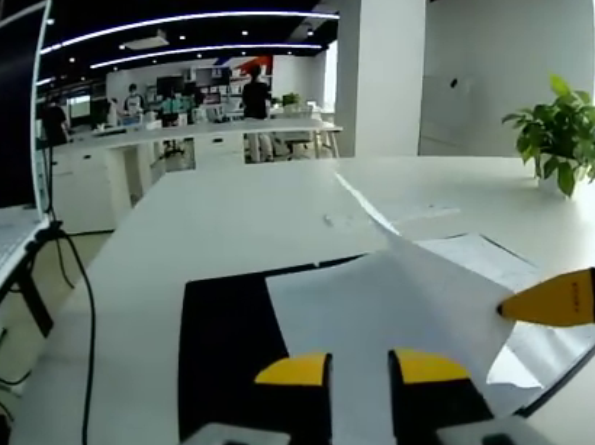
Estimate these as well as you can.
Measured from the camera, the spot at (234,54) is 5.9 metres away.
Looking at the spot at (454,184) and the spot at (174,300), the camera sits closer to the spot at (174,300).
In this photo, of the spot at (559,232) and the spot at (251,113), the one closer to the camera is the spot at (559,232).
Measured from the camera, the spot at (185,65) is 5.7 metres away.
